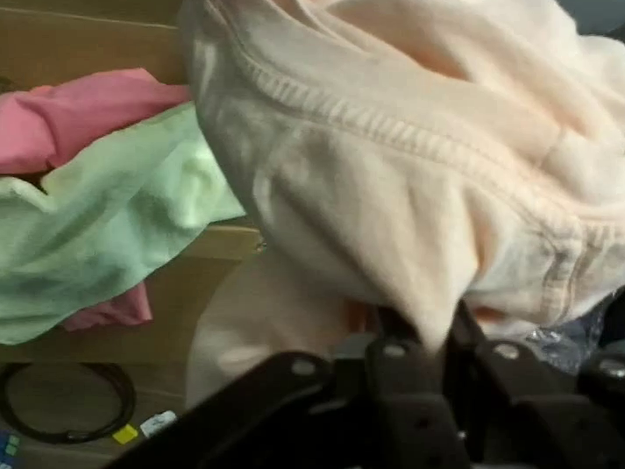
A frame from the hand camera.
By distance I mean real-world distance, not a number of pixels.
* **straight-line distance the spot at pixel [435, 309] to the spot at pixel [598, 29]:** 103.4 cm
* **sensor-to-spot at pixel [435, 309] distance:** 13.8 cm
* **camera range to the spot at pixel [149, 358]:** 67.8 cm
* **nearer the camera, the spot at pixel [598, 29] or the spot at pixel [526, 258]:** The spot at pixel [526, 258]
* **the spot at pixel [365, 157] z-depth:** 14.2 cm
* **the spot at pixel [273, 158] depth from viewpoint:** 14.8 cm
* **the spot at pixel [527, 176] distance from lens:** 14.8 cm
